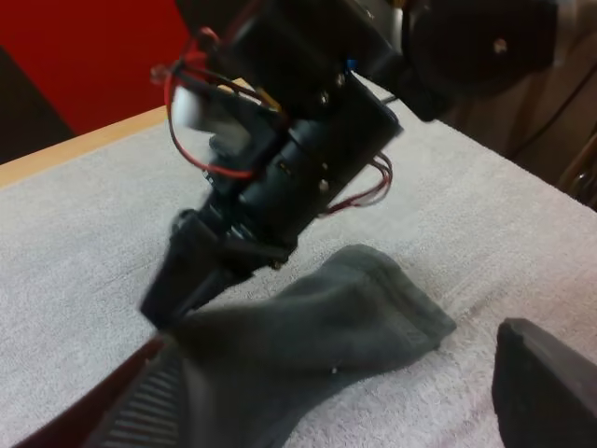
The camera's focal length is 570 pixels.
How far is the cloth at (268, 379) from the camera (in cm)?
51.2
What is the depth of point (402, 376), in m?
0.490
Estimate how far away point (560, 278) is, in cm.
58.8
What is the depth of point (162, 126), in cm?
70.2
